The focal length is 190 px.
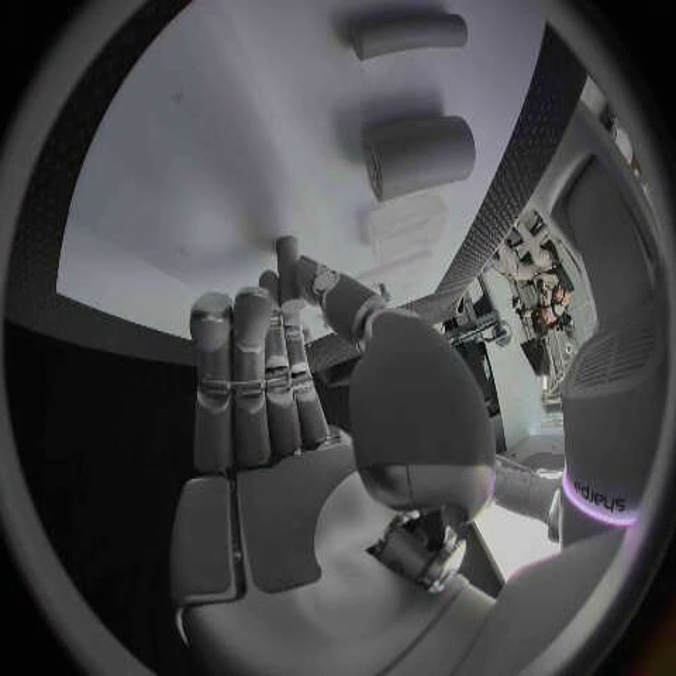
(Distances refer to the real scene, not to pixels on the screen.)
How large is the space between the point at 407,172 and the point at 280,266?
0.284 feet

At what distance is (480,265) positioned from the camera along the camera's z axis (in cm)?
30.0

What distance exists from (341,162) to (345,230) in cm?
5.4

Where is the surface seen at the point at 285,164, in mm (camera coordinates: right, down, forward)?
(-26, -76, 86)

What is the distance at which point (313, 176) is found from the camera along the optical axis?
0.100m

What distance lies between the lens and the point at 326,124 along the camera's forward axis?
75mm

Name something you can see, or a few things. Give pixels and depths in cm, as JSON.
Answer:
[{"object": "cylinders", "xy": [417, 154], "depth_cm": 7.1}]

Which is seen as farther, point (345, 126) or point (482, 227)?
point (482, 227)

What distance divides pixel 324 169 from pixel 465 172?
0.084 metres

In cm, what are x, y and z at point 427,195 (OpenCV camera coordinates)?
(7.7, -9.3, 12.7)

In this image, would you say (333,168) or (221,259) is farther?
(221,259)

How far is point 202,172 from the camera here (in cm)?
6.7

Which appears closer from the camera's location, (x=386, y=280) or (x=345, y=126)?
(x=345, y=126)

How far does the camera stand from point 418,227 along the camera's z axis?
0.525 feet

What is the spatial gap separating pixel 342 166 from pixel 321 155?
0.016m

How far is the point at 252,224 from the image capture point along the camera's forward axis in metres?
0.108

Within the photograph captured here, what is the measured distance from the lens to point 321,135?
8.0 cm

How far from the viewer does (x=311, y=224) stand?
133 mm
